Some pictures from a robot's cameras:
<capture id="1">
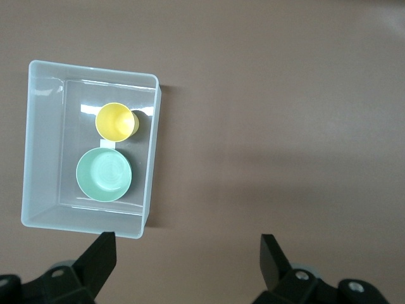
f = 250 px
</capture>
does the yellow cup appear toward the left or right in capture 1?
left
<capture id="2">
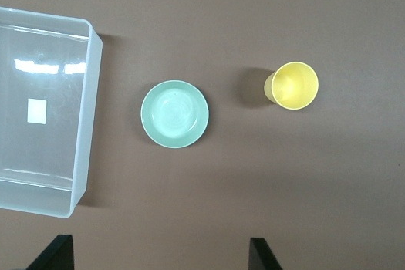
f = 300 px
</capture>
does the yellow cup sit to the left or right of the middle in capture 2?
right
